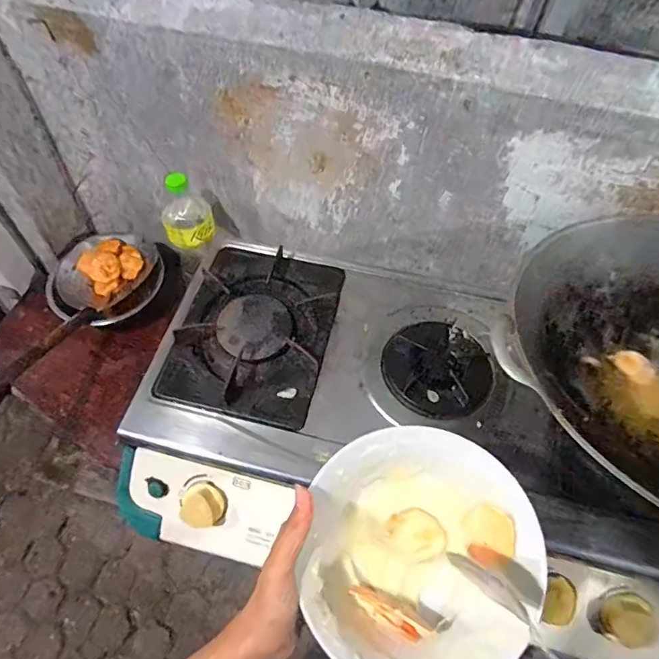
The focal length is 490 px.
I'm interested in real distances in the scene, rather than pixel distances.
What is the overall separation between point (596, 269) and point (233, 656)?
57.9 cm

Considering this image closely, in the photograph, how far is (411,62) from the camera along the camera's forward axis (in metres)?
0.554

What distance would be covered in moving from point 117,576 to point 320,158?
4.175 feet

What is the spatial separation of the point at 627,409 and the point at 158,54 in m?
0.714

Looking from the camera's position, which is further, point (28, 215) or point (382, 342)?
point (28, 215)

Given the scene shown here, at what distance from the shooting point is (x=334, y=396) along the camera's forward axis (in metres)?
0.609

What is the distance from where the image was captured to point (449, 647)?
0.322 meters

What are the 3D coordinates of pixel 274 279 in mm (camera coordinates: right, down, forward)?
(-79, -71, 689)

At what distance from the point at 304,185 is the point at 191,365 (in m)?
0.319

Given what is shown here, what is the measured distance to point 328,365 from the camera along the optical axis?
632 mm

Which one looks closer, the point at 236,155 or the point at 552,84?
the point at 552,84

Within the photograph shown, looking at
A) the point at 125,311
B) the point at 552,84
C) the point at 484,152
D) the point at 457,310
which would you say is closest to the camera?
the point at 552,84

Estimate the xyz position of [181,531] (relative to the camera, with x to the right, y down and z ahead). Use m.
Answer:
(-0.185, 0.251, 0.597)

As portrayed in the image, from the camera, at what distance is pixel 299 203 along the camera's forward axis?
0.766m

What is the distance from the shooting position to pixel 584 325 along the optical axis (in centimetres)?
61.2

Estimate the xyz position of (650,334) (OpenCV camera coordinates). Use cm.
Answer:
(39.4, 0.7, 61.7)

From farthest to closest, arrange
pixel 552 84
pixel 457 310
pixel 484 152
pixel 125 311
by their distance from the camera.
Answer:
pixel 125 311, pixel 457 310, pixel 484 152, pixel 552 84

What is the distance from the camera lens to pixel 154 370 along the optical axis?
0.612 meters

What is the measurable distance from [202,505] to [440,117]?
1.789ft

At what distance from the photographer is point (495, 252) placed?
731 mm

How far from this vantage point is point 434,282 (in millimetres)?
730

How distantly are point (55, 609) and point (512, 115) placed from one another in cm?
153.8
